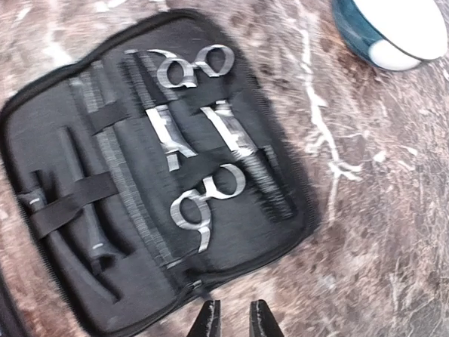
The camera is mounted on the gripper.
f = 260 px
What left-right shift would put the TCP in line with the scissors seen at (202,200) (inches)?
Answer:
Left: 0.9 inches.
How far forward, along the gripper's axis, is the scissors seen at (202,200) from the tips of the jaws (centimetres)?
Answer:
9.5 centimetres.
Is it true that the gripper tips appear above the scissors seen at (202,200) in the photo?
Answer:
No.
